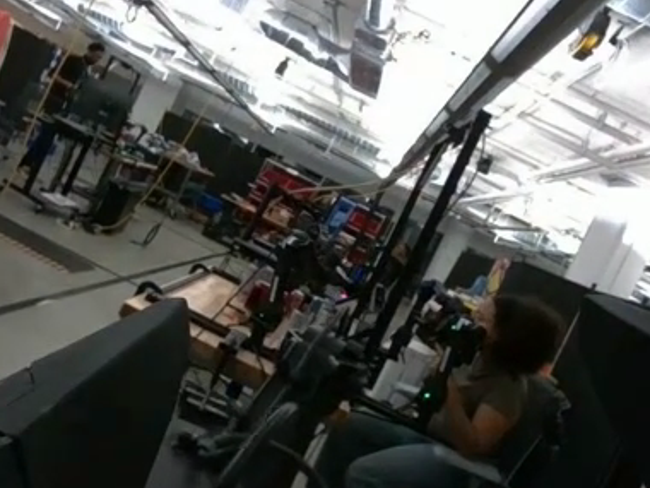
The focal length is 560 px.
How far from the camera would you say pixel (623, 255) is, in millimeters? About 4778mm.
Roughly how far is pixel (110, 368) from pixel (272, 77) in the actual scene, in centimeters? About 595.2cm.
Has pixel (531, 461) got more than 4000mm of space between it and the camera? No.
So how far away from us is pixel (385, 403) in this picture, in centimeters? About 206.9cm.
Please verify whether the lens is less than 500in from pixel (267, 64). Yes.
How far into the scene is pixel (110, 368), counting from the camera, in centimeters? About 7.8cm.
